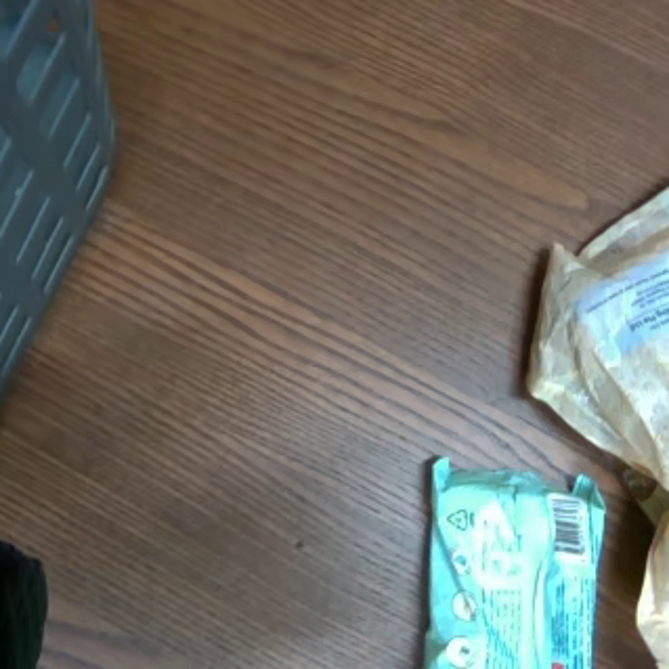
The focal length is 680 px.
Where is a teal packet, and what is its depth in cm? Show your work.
Position in the image: (514, 544)
Edges: (431, 588), (594, 595)
Apparent size = √((594 − 431)² + (595 − 588)²) = 163 px
Physical size ≈ 7.0 cm
Distance from the camera = focal length × physical size ÷ apparent size = 680 × 7.0 ÷ 163 = 29.2 cm
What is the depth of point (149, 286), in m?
0.320
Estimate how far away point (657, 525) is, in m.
0.302
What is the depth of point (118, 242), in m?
0.323
